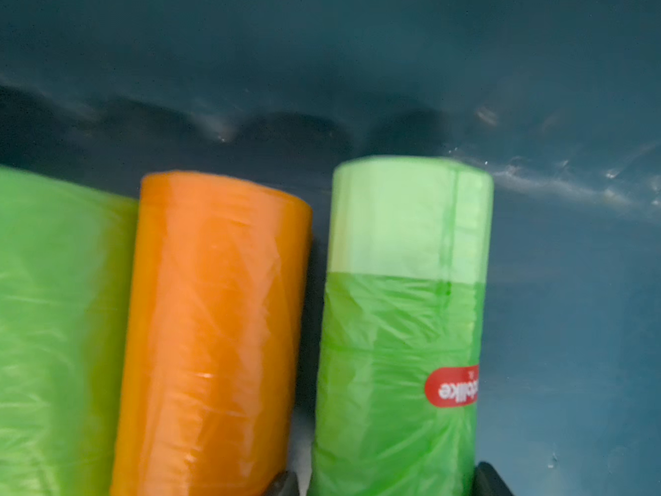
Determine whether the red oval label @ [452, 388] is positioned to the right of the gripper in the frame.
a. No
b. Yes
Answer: b. Yes
